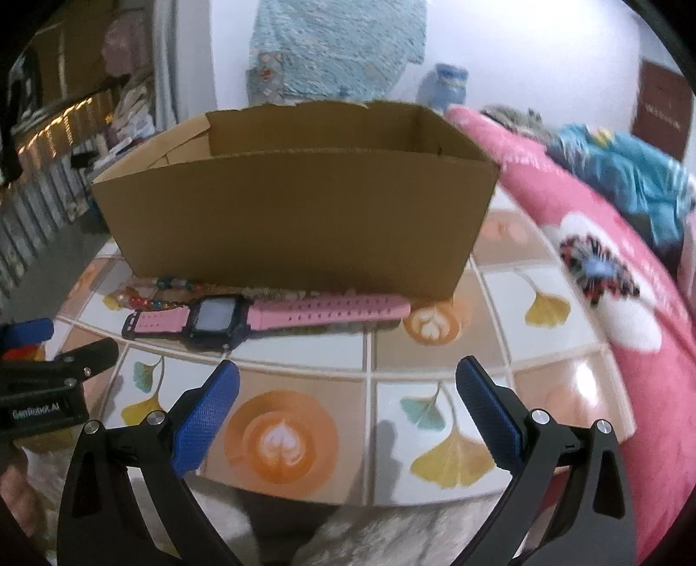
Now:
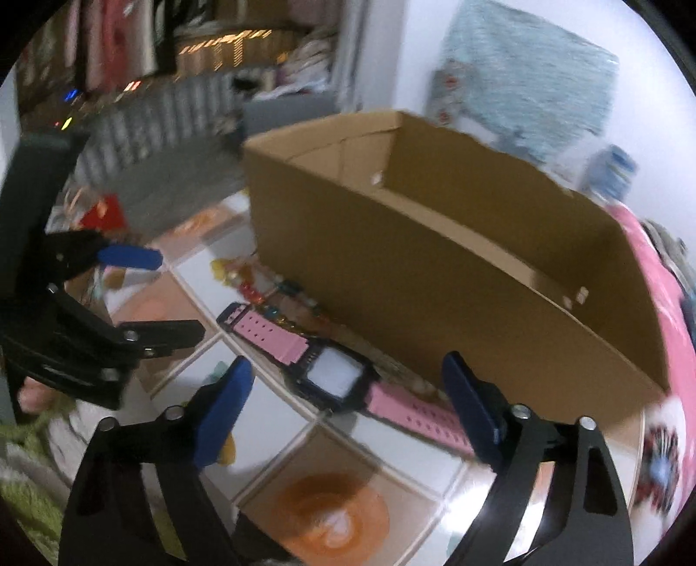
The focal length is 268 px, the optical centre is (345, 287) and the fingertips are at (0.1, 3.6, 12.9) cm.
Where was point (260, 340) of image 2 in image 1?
[156, 327]
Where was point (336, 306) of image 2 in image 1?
[205, 275]
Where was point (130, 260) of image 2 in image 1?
[40, 332]
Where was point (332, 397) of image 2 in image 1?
[219, 332]
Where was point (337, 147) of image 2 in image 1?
[163, 160]
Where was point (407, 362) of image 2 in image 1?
[275, 284]
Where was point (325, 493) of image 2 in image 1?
[258, 417]
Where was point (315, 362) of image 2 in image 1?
[198, 315]
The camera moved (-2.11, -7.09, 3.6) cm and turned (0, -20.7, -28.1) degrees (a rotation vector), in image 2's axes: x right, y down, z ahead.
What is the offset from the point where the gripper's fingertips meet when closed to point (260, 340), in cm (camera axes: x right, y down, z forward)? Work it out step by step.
In image 1: (156, 327)
Lens distortion: too large to triangulate
Depth by eye ≈ 19.8 cm
Right of the camera ≈ -6.6 cm
Down from the camera ≈ 4.1 cm
From the fingertips = (right, down, depth) - fingertips = (-6.6, 4.1, 19.8) - (0.1, 3.6, 12.9) = (-6.7, 0.5, 6.9) cm
Would closing now pinch that exact spot? no
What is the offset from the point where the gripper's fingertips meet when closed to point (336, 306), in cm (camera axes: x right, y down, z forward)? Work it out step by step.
In image 1: (205, 275)
Lens distortion: too large to triangulate
Depth by eye ≈ 20.9 cm
Right of the camera = (x - centre x) * depth / focal length = (336 - 345) * 20.9 / 268 = -0.7 cm
Down from the camera = (y - centre y) * depth / focal length = (306 - 287) * 20.9 / 268 = 1.5 cm
From the fingertips = (right, down, depth) - fingertips = (-0.7, 1.5, 20.9) - (0.1, 3.6, 12.9) = (-0.8, -2.1, 8.0) cm
Would closing now pinch that exact spot? no
